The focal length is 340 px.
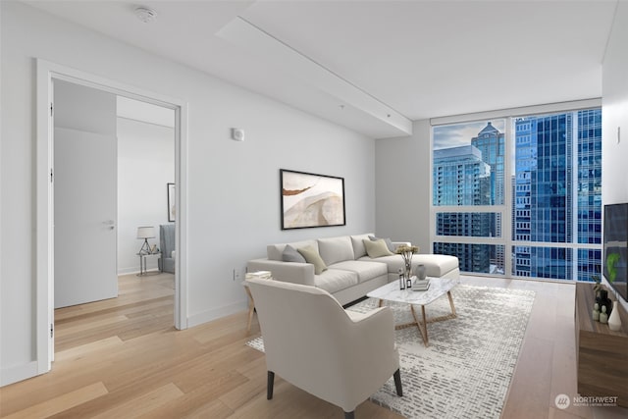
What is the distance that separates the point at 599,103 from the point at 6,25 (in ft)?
22.4

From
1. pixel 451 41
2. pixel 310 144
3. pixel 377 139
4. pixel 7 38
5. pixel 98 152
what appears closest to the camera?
pixel 7 38

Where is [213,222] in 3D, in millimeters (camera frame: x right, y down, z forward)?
(-1076, 137, 3670)

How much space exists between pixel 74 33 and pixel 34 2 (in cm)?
29

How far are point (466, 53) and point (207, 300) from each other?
3755 millimetres

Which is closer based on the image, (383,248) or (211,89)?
(211,89)

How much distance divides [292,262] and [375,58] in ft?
7.87

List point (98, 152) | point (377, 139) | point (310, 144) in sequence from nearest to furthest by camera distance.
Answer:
point (98, 152), point (310, 144), point (377, 139)

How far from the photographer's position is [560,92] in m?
4.85

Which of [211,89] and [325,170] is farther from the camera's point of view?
[325,170]

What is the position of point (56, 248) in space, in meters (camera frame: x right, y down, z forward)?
(-2.97, 0.45, 3.95)

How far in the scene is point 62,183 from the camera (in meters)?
4.01

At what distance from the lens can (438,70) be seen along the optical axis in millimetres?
4043

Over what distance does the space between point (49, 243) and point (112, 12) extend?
1.74 meters

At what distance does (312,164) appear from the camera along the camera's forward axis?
205 inches

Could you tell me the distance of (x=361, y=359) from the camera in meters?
1.76

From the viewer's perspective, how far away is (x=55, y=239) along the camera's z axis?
394 cm

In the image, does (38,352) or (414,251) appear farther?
(414,251)

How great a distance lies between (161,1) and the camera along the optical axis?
235 cm

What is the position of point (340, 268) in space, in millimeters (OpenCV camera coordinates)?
(331, 749, 4363)

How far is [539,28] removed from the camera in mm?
3115

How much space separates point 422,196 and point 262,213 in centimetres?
342

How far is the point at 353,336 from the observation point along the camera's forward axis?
171 centimetres
